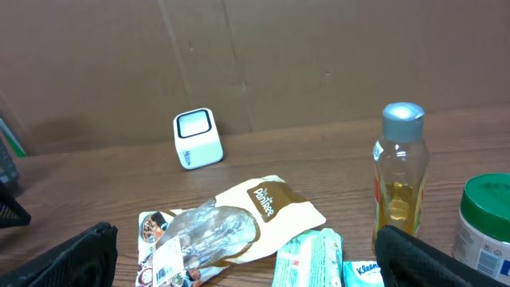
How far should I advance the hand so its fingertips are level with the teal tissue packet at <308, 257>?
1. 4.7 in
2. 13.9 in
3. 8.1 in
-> 1. 4.7 in
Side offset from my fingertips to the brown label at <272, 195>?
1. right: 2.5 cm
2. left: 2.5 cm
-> 1. right: 2.5 cm
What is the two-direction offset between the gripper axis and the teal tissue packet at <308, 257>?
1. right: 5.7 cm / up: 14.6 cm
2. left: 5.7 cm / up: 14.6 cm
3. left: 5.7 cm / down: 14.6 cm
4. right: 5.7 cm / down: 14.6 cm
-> 4. right: 5.7 cm / down: 14.6 cm
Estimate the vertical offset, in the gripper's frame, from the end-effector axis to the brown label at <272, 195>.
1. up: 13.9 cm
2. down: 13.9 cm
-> 2. down: 13.9 cm
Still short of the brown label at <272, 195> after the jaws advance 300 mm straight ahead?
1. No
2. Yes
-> 1. No
